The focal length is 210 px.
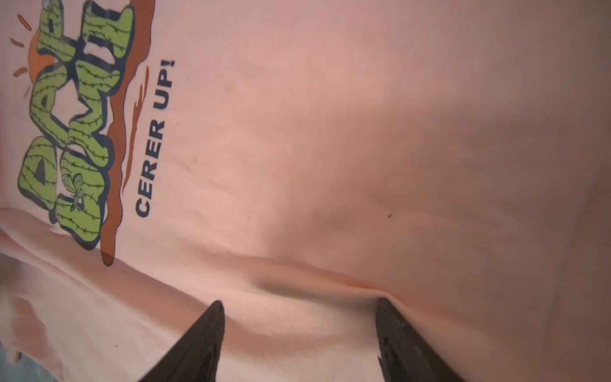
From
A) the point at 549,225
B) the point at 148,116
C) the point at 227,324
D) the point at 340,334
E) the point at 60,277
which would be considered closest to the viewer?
the point at 549,225

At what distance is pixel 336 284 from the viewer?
0.103 meters

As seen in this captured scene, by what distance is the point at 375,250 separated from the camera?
0.097m

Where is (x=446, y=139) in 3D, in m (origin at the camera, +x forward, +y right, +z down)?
(0.086, 0.058, -0.018)

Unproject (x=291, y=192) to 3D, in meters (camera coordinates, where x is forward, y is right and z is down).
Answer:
(0.110, -0.005, 0.002)

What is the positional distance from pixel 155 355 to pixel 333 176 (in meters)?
0.169

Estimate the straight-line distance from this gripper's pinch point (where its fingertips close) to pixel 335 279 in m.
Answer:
0.022

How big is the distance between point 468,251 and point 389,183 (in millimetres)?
38

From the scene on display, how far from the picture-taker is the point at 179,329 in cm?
14.0

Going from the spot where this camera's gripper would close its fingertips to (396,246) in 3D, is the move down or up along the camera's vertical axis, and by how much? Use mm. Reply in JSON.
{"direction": "up", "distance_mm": 27}

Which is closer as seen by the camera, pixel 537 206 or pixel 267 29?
pixel 537 206

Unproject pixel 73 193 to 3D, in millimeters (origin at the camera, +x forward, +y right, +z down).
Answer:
(188, -200, 4)

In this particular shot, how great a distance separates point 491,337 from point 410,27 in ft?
0.393

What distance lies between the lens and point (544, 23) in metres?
0.075

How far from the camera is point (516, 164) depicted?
0.257 feet

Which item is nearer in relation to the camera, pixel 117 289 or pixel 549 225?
pixel 549 225

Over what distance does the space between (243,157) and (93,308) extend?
0.610ft

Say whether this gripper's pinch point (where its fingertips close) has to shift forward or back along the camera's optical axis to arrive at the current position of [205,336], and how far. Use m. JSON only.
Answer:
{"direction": "back", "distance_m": 0.020}

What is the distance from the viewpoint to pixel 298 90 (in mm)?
108

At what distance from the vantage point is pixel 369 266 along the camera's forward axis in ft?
0.320

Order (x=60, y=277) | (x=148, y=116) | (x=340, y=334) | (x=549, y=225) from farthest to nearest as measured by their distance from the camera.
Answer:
(x=60, y=277) → (x=148, y=116) → (x=340, y=334) → (x=549, y=225)

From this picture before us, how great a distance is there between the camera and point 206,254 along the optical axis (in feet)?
0.426

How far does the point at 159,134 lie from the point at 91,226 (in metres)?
0.105

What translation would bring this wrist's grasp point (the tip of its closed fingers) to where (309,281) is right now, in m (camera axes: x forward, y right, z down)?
(0.014, 0.006, -0.007)

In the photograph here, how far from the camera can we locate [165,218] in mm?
144

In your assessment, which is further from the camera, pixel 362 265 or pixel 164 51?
pixel 164 51

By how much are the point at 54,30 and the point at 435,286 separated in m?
0.353
